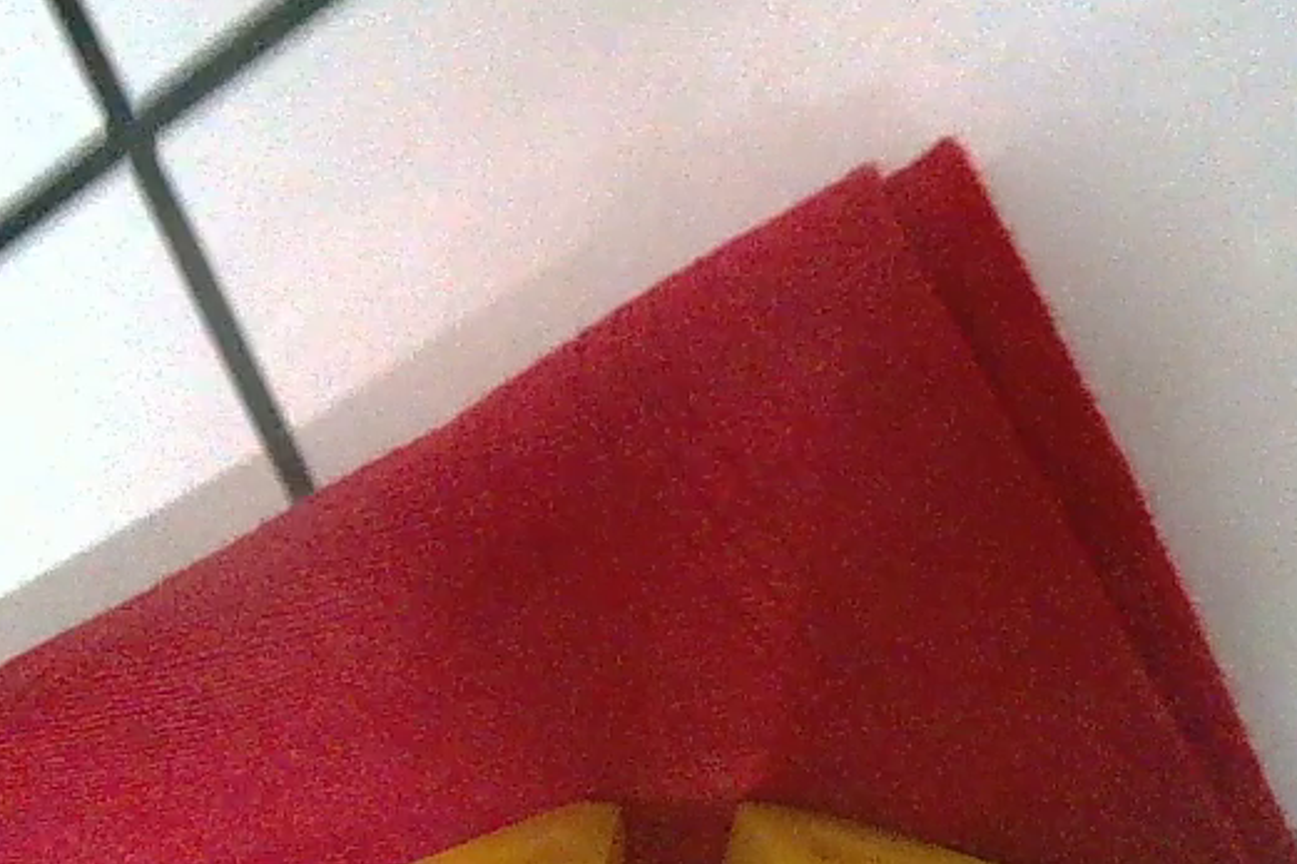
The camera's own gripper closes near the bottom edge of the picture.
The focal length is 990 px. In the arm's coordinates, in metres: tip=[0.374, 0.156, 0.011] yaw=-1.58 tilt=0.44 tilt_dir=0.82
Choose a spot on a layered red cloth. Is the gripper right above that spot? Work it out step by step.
Layered red cloth: pixel (700, 573)
Going straight down, the gripper lands at: (693, 849)
Offset right in the image ≈ 0.003 m
Offset up in the image ≈ 0.028 m
Image right, in the arm's axes = (cos(yaw), sin(yaw)) = (cos(-1.58), sin(-1.58)) = (-0.009, -1.000)
Image up, in the arm's axes = (-sin(yaw), cos(yaw)) = (1.000, -0.009)
Move = offset right * image right + offset up * image up = 0.003 * (-0.009, -1.000) + 0.028 * (1.000, -0.009) = (0.028, -0.003) m
New position = tip + move = (0.374, 0.156) + (0.028, -0.003) = (0.402, 0.153) m
Length of the move = sqrt(0.028^2 + (-0.003)^2) = 0.028 m
Lined up (within 0.02 m)? 0.028 >= 0.02, so no
